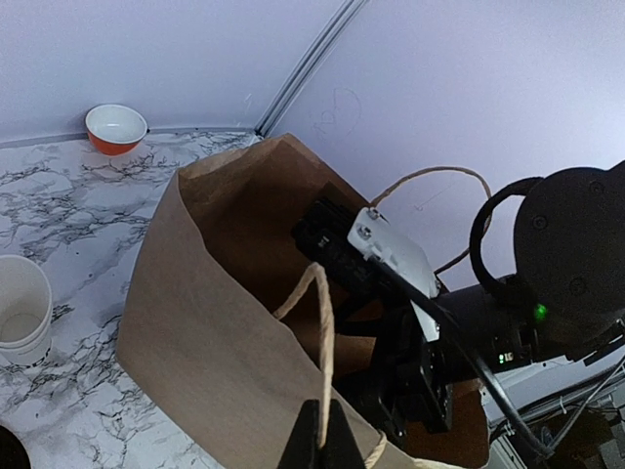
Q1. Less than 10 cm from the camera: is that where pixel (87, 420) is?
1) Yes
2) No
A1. 2

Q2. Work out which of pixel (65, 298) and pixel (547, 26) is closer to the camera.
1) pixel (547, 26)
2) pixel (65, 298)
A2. 2

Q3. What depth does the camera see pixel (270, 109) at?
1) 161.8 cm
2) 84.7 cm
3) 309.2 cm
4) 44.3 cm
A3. 2

